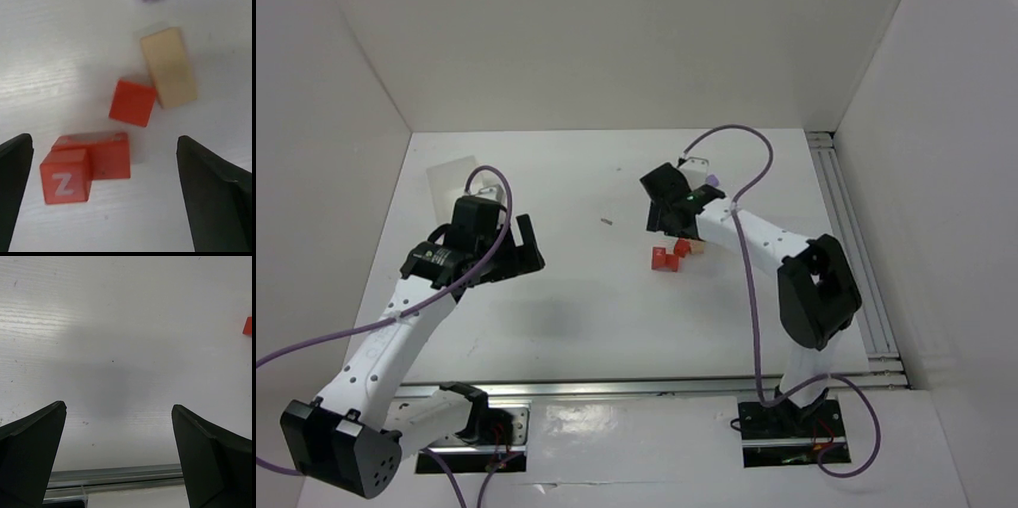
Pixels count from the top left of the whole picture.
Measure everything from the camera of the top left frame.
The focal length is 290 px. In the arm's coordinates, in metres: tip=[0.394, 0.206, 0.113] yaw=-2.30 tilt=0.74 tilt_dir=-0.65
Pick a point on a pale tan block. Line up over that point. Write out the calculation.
Pale tan block: at (169, 67)
Where the gripper would land: (113, 118)
Gap right in the picture ≈ 0.041 m
Gap up in the picture ≈ 0.038 m
Picture right, in the arm's axes = (cos(yaw), sin(yaw)) = (cos(-2.30), sin(-2.30)) = (-0.666, -0.746)
Picture up, in the arm's axes = (-sin(yaw), cos(yaw)) = (0.746, -0.666)
Move = gap right × picture right + gap up × picture up = 0.041 × (-0.666, -0.746) + 0.038 × (0.746, -0.666) = (0.001, -0.056) m
Goal = tip + move = (0.394, 0.206) + (0.001, -0.056) = (0.395, 0.150) m
Length of the move = √(0.001² + (-0.056)²) = 0.056 m
Lined up before moving (within 0.02 m)? 0.056 ≥ 0.02, so no
